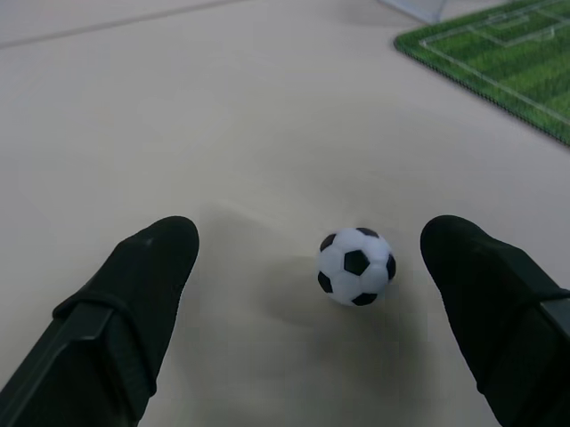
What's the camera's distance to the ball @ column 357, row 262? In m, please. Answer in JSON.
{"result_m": 0.091}
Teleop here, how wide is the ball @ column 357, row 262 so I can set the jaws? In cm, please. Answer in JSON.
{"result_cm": 2.1}
